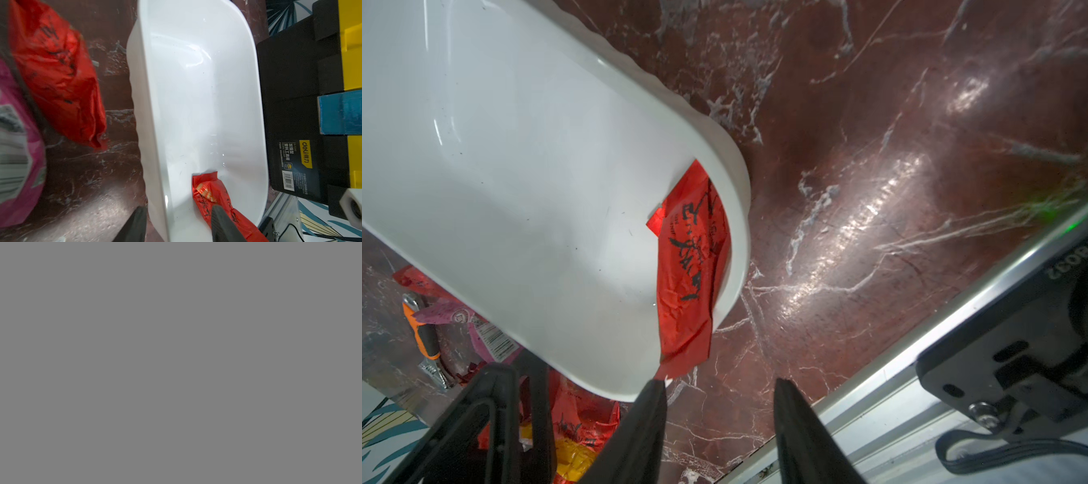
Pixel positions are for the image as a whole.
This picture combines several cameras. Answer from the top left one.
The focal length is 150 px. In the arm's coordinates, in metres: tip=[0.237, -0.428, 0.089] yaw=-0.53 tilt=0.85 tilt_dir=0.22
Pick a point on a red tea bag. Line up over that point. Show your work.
Red tea bag: pixel (207, 191)
Spot straight below the gripper: (171, 208)
Gap right in the image ≈ 0.095 m
Gap up in the image ≈ -0.021 m (measured in the arm's xy plane; from this camera angle, the point appears above the landing spot)
Image right, in the arm's axes = (cos(yaw), sin(yaw)) = (cos(-0.53), sin(-0.53)) = (0.863, -0.506)
Image up, in the arm's axes = (-sin(yaw), cos(yaw)) = (0.506, 0.863)
Move = gap right · image right + gap up · image up = 0.095 · (0.863, -0.506) + (-0.021) · (0.506, 0.863) = (0.071, -0.066) m
New position = tip + move = (0.237, -0.428) + (0.071, -0.066) = (0.308, -0.494) m
Length of the move = √(0.071² + (-0.066)²) = 0.097 m
Lined up before the move (within 0.02 m)? 0.097 ≥ 0.02, so no
